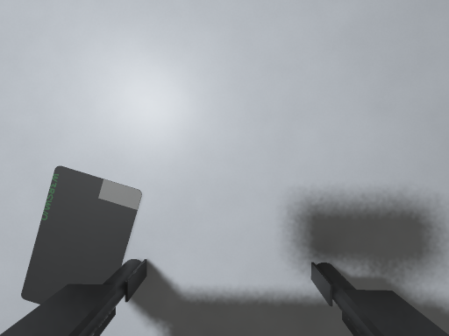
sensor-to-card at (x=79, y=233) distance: 16 cm
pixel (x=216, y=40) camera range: 16 cm
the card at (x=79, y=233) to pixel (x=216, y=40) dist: 14 cm
